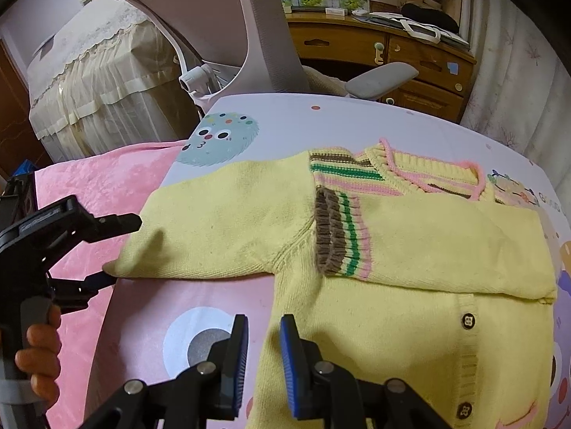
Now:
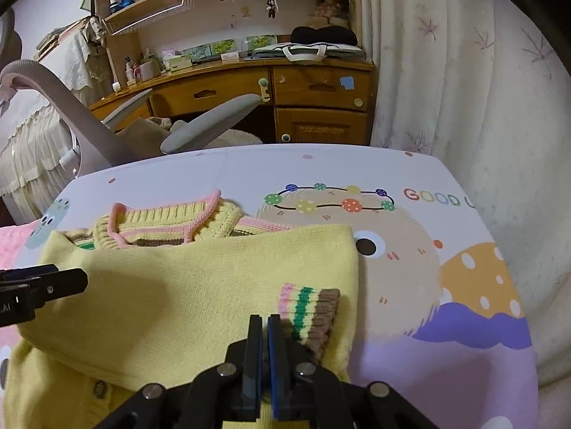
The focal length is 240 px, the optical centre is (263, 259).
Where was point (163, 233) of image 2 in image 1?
[448, 185]
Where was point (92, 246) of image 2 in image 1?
[378, 176]
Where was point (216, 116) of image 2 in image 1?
[391, 76]
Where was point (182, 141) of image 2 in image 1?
[376, 91]
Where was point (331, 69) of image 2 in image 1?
[442, 52]
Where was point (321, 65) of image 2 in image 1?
[435, 46]
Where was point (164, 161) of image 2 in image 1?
[374, 107]
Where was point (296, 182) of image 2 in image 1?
[495, 169]
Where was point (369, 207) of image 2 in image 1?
[531, 201]
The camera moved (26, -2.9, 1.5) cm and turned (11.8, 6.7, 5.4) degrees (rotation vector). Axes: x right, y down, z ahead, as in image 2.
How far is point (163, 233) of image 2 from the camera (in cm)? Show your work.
Match in image 1: (448, 185)
Lens distortion: too large to triangulate
Depth ≈ 20.7 cm
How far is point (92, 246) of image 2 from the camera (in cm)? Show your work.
Match in image 1: (378, 176)
Lens distortion: too large to triangulate
Depth ≈ 20.6 cm
